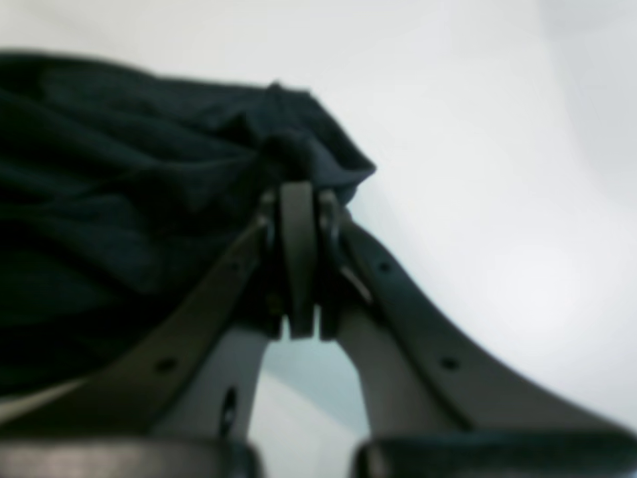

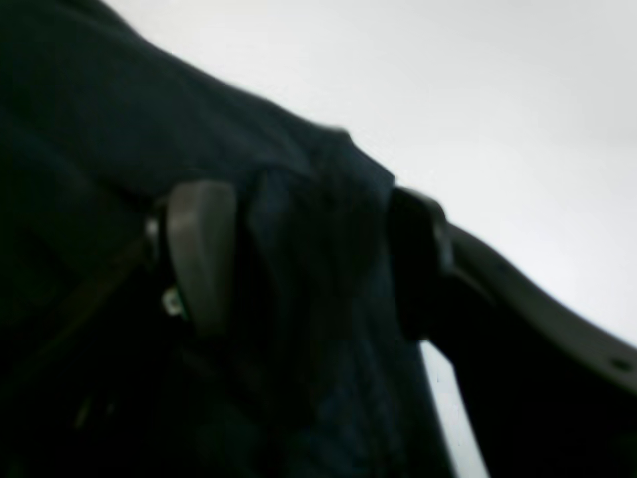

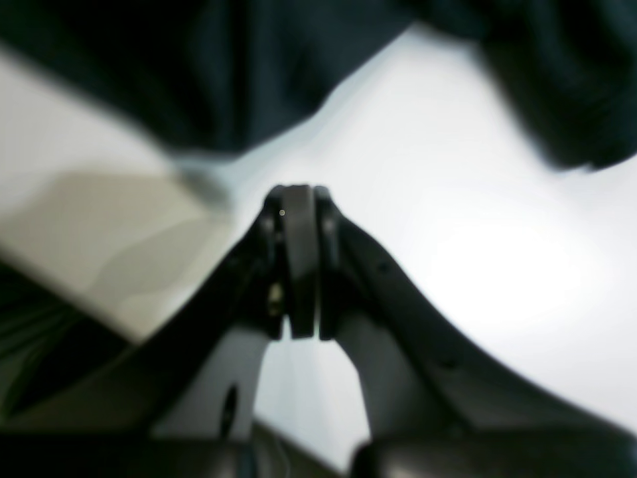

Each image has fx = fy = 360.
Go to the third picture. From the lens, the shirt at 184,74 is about 5.2 inches away.
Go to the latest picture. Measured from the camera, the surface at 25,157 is 4.9 inches away.
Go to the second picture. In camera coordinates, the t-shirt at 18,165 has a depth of 4.2 inches.
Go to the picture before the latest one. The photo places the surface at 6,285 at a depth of 4.3 inches.
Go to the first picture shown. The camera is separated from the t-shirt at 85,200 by 6.9 inches.
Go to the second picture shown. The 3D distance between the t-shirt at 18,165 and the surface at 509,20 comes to 6.9 inches.
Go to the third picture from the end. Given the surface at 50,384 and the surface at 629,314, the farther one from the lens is the surface at 629,314.
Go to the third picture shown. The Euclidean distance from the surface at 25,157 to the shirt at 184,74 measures 2.5 inches.
